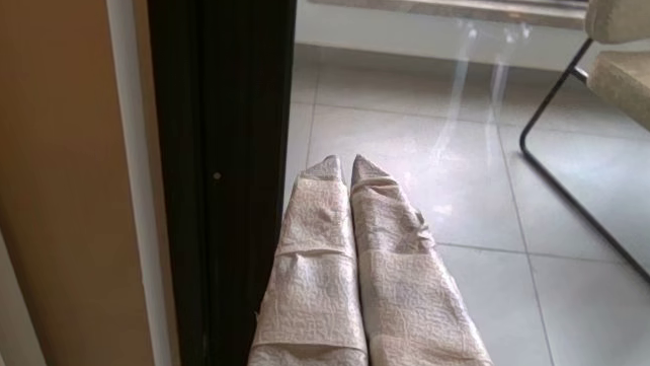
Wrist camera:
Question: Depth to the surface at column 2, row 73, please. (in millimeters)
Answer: ~458 mm

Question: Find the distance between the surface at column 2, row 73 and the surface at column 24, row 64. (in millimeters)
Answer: ~21 mm

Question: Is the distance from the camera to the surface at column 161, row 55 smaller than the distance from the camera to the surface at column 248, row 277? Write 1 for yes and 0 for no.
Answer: 1

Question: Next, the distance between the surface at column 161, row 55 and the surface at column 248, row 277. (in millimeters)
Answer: ~294 mm

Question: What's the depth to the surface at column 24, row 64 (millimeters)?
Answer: ~452 mm

